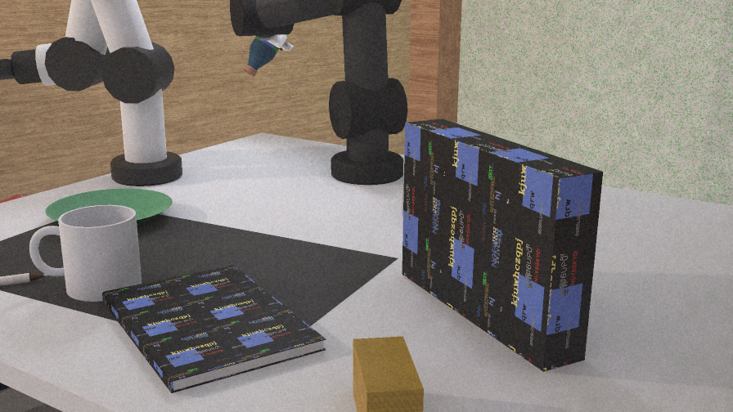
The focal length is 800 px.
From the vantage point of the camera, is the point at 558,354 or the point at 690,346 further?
the point at 690,346

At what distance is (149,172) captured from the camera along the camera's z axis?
1.353 meters

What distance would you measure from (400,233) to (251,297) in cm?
31.0

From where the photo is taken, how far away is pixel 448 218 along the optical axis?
87.6cm

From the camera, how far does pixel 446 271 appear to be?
2.937 feet

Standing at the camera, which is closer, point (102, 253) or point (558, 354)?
point (558, 354)

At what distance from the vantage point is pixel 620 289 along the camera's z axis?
0.950 m

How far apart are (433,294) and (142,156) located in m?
0.663

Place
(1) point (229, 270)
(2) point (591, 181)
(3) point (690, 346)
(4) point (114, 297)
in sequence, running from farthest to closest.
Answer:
(1) point (229, 270)
(4) point (114, 297)
(3) point (690, 346)
(2) point (591, 181)

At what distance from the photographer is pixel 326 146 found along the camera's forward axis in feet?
5.413

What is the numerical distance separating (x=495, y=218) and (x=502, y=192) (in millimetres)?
31

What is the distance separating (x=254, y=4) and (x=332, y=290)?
32.27 inches

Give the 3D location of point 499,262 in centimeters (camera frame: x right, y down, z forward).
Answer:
(13.3, 5.7, 80.1)

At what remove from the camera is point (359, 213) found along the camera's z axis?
122.4cm

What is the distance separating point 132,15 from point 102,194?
30.2cm

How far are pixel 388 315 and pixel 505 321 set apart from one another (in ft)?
0.455

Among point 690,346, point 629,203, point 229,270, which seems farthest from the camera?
point 629,203

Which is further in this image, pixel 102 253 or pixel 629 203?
pixel 629 203

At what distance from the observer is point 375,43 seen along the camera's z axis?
1343 millimetres

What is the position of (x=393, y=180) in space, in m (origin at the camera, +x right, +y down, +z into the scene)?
(0.046, -0.045, 1.389)

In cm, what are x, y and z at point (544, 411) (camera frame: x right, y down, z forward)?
(15.5, 17.9, 69.5)

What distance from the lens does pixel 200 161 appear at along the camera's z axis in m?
1.526

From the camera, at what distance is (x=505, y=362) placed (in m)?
0.779
